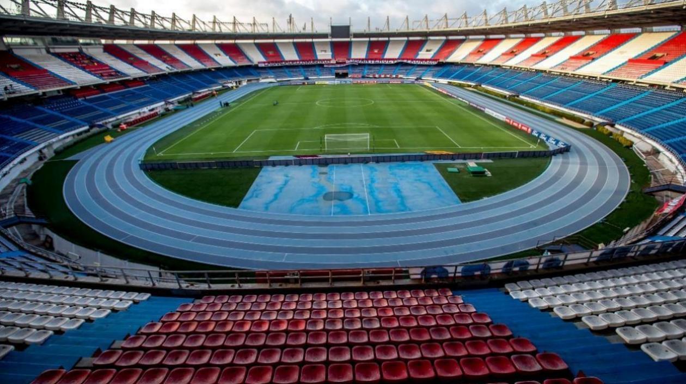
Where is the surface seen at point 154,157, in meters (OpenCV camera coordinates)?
(-19.30, -3.56, 32.59)

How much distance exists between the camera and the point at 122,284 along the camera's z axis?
11555 mm

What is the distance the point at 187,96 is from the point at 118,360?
6426 centimetres

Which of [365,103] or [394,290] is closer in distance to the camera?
[394,290]

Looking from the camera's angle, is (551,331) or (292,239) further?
(292,239)

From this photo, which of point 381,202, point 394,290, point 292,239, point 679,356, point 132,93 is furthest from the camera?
point 132,93

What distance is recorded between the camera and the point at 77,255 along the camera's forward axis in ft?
57.7

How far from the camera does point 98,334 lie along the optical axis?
8383mm

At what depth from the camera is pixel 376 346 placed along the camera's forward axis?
691 centimetres

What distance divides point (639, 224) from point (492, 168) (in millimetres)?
10749

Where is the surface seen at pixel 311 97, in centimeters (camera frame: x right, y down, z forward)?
(-619, -1840, 6191)

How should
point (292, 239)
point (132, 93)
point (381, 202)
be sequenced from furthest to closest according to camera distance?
point (132, 93) → point (381, 202) → point (292, 239)

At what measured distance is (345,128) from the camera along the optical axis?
41219mm

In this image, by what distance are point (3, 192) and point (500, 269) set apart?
115ft

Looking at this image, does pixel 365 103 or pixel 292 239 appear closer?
pixel 292 239

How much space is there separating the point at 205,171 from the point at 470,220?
72.2 feet

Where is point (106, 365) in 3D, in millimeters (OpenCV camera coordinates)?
(-4866, 3570, 6570)

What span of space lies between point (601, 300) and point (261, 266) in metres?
13.9

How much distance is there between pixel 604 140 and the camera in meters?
34.6

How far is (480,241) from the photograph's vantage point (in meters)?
18.1

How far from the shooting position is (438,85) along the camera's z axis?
73312mm

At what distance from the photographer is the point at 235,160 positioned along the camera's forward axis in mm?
29172

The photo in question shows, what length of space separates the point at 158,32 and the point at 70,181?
5244 centimetres
